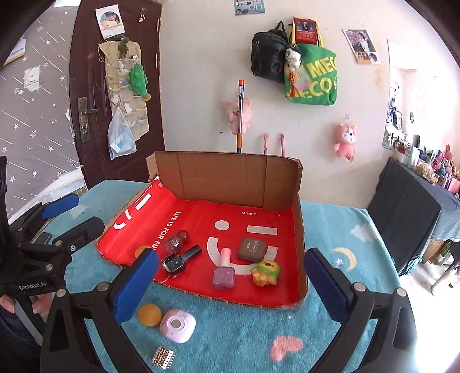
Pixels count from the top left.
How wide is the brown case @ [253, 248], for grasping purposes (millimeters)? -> I'd say 48 mm.
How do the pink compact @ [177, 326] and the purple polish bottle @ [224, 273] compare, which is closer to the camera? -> That would be the pink compact.
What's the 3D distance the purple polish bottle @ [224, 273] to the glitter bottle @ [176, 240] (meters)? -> Roughly 0.110 m.
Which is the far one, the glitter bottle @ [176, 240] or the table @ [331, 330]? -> I'd go with the glitter bottle.
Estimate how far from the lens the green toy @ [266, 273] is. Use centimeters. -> I'd estimate 24.3 cm.
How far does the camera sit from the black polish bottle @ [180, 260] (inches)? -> 10.9 in.
